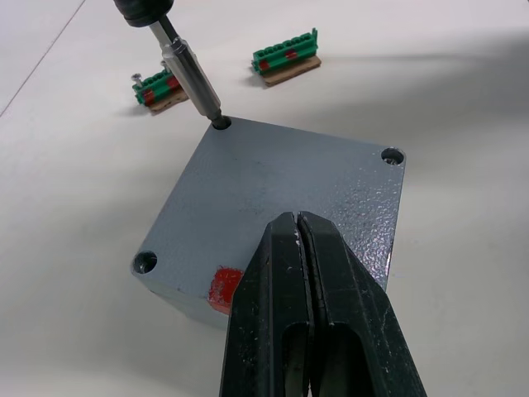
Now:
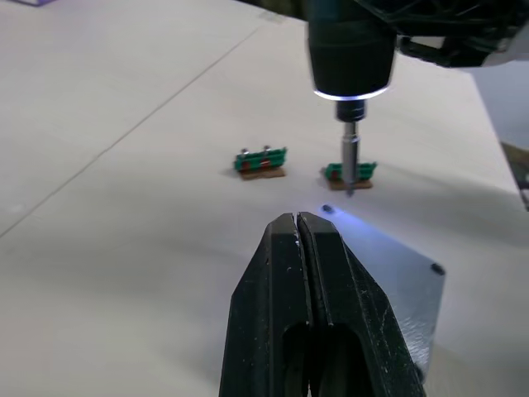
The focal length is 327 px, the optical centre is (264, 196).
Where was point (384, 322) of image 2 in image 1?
on the gripper
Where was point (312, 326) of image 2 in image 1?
on the gripper
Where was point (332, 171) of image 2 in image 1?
[260, 62]
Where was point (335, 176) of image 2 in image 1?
[266, 67]
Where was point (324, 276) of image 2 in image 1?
on the gripper
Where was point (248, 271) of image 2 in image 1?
on the gripper
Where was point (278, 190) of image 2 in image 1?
hidden
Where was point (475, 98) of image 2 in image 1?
out of view
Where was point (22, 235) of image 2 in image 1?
out of view
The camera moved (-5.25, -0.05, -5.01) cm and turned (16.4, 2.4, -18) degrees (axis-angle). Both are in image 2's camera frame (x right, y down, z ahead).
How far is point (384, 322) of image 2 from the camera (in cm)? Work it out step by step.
Same point in image 1: it moves with the camera, so can't triangulate
Estimated depth ≈ 6.0 cm
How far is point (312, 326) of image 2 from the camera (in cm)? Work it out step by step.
Same point in image 1: it moves with the camera, so can't triangulate
Estimated depth ≈ 5.9 cm
